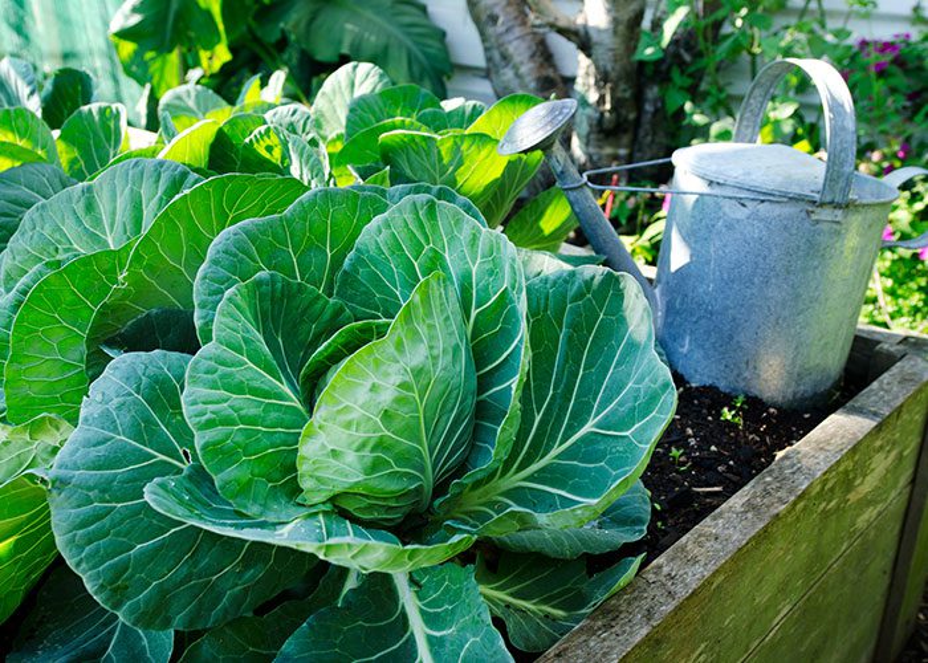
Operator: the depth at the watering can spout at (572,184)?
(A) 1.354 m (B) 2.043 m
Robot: A
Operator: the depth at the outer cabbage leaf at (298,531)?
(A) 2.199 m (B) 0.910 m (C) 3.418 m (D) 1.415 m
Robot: B
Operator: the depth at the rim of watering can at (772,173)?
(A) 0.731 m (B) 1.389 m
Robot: B
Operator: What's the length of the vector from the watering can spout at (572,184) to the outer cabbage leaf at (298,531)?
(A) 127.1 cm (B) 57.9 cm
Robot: B
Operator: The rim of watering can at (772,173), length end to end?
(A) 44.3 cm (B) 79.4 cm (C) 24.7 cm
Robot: C
